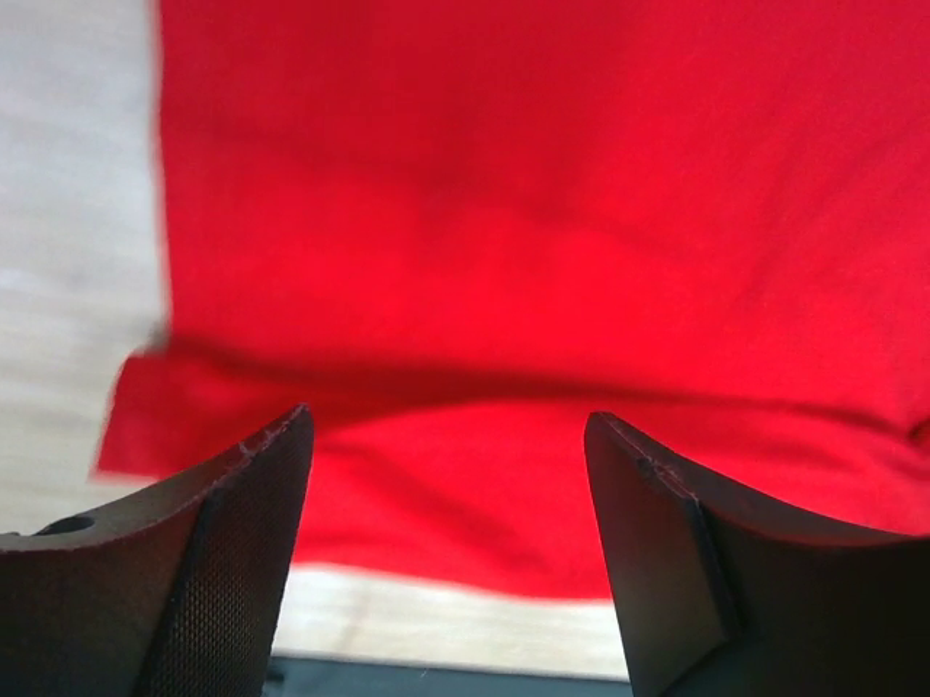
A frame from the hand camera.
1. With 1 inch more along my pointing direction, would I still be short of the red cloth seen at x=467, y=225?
Yes.
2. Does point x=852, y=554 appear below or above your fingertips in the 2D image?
Below.
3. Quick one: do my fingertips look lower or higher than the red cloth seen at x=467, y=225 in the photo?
Lower.
